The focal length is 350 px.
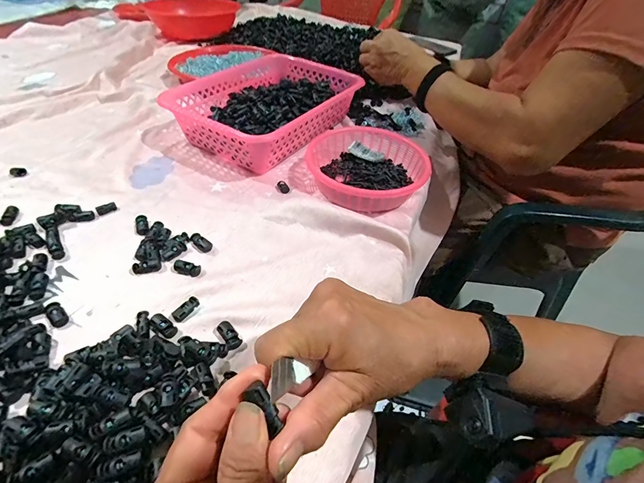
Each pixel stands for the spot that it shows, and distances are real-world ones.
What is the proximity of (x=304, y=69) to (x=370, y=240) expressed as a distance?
408 millimetres

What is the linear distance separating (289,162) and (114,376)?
1.200 ft

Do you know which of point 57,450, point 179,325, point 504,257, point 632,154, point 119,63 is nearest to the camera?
point 57,450

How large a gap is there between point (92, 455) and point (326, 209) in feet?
1.044

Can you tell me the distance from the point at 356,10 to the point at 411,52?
2.870ft

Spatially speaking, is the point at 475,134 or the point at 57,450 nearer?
the point at 57,450

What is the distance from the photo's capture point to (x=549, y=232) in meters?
0.524

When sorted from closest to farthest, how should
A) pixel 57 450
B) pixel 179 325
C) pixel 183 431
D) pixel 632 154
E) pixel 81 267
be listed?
pixel 183 431 < pixel 57 450 < pixel 179 325 < pixel 81 267 < pixel 632 154

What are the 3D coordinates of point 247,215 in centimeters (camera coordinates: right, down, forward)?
(-9.5, -3.3, 44.1)

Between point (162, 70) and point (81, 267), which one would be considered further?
point (162, 70)

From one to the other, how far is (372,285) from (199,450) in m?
0.254

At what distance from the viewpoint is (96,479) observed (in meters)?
0.231

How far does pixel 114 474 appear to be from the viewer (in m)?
0.235

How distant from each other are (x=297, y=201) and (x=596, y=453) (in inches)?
14.09

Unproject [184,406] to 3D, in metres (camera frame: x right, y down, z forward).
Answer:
(-0.110, 0.132, 0.277)

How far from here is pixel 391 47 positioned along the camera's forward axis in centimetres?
56.6

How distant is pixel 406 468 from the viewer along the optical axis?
11.78 inches

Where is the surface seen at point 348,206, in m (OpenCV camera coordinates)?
(0.035, -0.047, 0.458)

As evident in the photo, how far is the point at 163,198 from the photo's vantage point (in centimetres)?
45.6

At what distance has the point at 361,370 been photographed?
196 mm

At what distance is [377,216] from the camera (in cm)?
46.3

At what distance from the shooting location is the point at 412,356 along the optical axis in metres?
0.212
